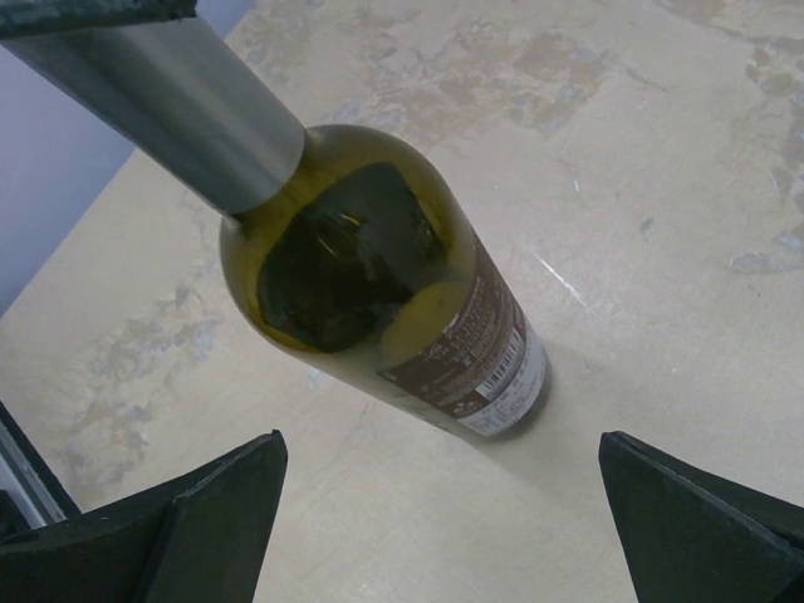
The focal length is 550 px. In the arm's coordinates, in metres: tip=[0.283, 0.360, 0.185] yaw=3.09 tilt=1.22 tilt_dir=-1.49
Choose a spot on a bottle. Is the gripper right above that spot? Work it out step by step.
Bottle: pixel (368, 285)
Going straight down, the gripper lands at: (553, 507)
Gap right in the picture ≈ -0.010 m
Gap up in the picture ≈ 0.035 m
Picture right, in the arm's axes = (cos(yaw), sin(yaw)) = (cos(3.09), sin(3.09)) = (-0.999, 0.052)
Picture up, in the arm's axes = (-sin(yaw), cos(yaw)) = (-0.052, -0.999)
Move = gap right · picture right + gap up · picture up = -0.010 · (-0.999, 0.052) + 0.035 · (-0.052, -0.999) = (0.008, -0.035) m
New position = tip + move = (0.283, 0.360) + (0.008, -0.035) = (0.291, 0.325) m
Distance to move = √(0.008² + (-0.035)²) = 0.036 m
Lined up (within 0.02 m)? 0.036 ≥ 0.02, so no
